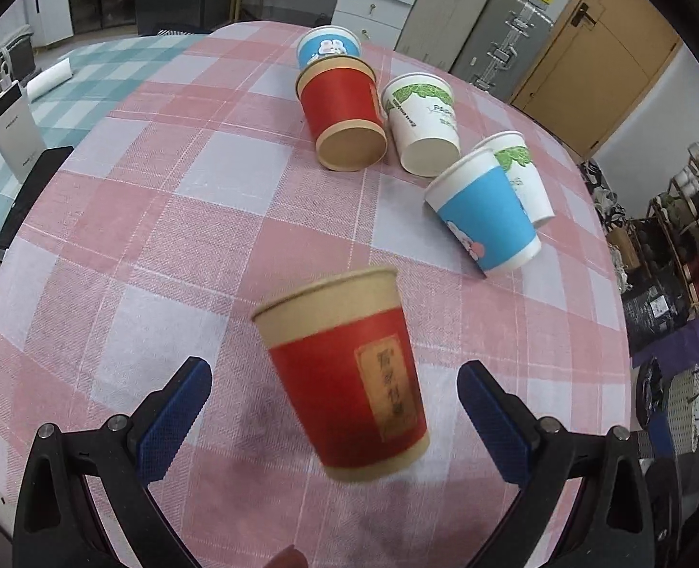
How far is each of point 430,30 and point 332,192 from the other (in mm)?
1453

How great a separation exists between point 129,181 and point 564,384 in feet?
1.357

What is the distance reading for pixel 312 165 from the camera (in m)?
0.223

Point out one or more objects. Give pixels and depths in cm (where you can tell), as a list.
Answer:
- phone (29,199)
- red paper cup (349,375): 10.6 cm
- pink checked tablecloth (159,223): 16.9 cm

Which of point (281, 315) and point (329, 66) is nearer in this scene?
point (281, 315)

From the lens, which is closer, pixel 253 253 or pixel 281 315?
pixel 281 315

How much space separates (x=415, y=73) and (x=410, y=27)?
133.2 centimetres

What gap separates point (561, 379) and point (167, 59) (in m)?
0.789

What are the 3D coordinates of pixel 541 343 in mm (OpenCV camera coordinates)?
(172, 53, 220)

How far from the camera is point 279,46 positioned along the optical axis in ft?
1.003

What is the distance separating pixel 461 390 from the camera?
11.1 cm

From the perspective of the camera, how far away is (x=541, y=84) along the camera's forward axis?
1.418 metres

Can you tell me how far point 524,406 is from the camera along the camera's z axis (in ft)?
0.255

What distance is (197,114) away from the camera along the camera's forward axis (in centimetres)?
21.7

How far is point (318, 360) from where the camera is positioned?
10.7 centimetres

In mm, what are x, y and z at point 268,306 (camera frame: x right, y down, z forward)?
(-31, 9, 110)

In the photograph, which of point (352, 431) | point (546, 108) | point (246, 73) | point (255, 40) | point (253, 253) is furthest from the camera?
point (546, 108)

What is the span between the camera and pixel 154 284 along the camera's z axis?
153 millimetres
